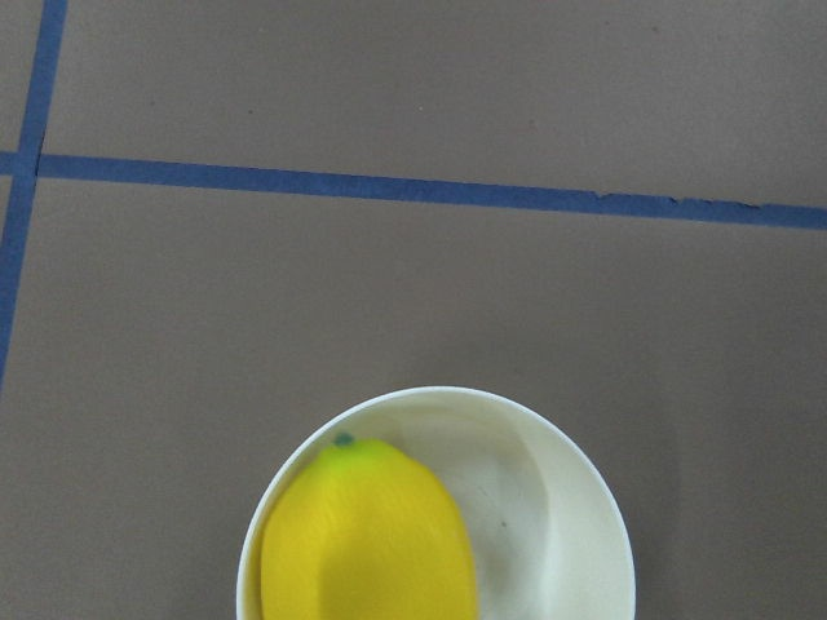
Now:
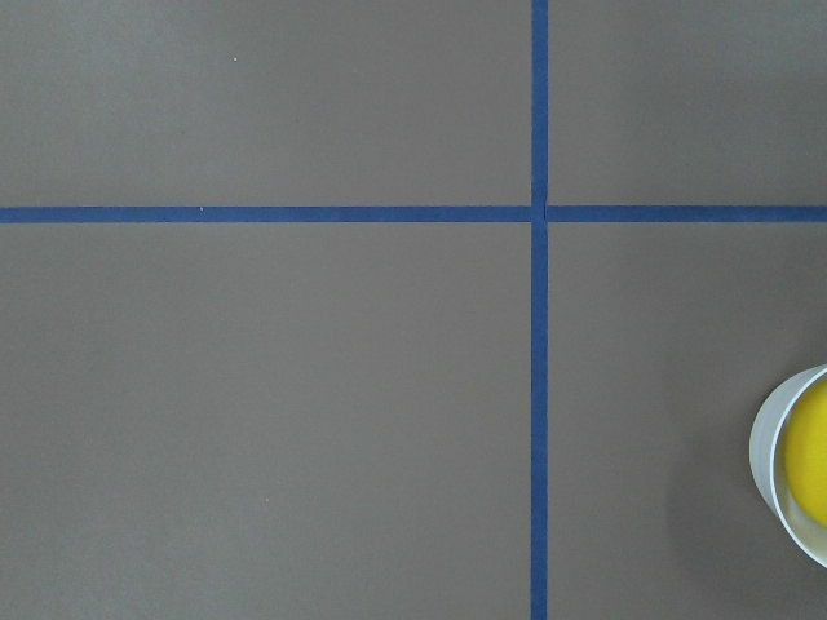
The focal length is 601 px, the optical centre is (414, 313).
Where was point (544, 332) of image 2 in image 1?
[5, 338]
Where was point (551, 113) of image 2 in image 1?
[66, 31]
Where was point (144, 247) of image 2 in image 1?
out of view
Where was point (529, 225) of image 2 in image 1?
[9, 179]
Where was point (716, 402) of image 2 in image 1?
[255, 462]
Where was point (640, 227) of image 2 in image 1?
[170, 195]
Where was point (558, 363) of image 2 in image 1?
[19, 388]
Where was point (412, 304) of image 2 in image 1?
out of view
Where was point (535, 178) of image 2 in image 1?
[29, 116]
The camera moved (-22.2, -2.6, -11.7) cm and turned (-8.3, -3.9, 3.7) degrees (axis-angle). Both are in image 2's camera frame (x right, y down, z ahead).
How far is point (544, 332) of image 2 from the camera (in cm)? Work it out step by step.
In image 1: (5, 338)
Lens distortion: small
With the camera's turn undone = (5, 338) rotated by (8.3, 3.9, -3.7) degrees = (61, 276)
Shift in x = 61 - 544 = -483 px
Pixels from centre = 61 - 414 = -353 px
Depth = (focal length * move right - pixels from centre * move ahead) / shift = (601 * (-22.2) - (-353) * (-11.7)) / (-483) = (-13342.2 - 4130.1) / (-483) = -17472.3 / (-483) = 36.2 cm
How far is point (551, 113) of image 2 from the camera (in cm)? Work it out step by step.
In image 1: (66, 31)
Lens distortion: small
With the camera's turn undone = (66, 31) rotated by (8.3, 3.9, -3.7) degrees = (73, -46)
Shift in x = 73 - 551 = -478 px
Pixels from centre = 73 - 414 = -341 px
Depth = (focal length * move right - pixels from centre * move ahead) / shift = (601 * (-22.2) - (-341) * (-11.7)) / (-478) = (-13342.2 - 3989.7) / (-478) = -17331.9 / (-478) = 36.3 cm
